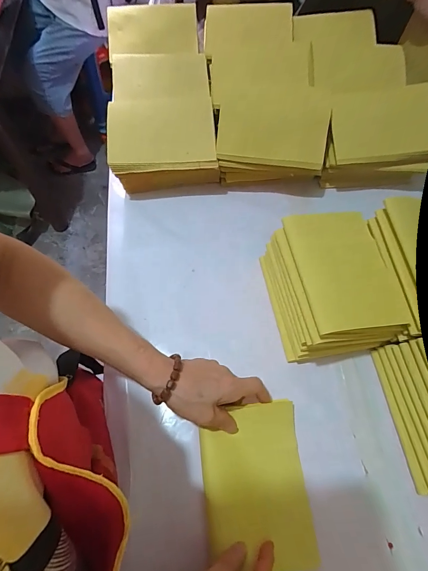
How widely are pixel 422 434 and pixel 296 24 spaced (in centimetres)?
76.8

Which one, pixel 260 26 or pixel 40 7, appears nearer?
pixel 260 26

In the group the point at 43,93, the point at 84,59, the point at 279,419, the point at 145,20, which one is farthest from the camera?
the point at 84,59

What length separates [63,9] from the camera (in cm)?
128.5

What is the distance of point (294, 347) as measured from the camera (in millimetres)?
395

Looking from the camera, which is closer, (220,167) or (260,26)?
(220,167)

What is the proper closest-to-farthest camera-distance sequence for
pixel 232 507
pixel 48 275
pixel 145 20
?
pixel 48 275
pixel 232 507
pixel 145 20

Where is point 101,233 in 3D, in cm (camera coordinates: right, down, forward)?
(-56.8, -25.9, 161.6)

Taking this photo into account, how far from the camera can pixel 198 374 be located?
33.7 centimetres

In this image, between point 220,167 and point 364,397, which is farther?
point 220,167

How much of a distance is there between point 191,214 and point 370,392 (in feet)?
1.182

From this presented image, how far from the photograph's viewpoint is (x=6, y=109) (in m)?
1.698

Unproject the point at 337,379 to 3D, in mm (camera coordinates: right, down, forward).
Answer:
(159, 121, 412)

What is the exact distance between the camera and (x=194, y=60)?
1.871 ft

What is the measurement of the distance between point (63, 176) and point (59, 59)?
58.5cm

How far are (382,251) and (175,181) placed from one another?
0.324 metres

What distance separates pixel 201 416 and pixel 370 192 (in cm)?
45.3

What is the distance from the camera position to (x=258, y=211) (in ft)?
1.743

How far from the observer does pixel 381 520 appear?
0.346m

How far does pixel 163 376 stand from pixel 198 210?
0.976ft

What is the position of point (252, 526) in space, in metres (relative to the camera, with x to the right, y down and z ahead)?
(0.039, 0.248, 0.331)

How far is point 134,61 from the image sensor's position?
0.554 m

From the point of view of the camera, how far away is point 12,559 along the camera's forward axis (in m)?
0.137
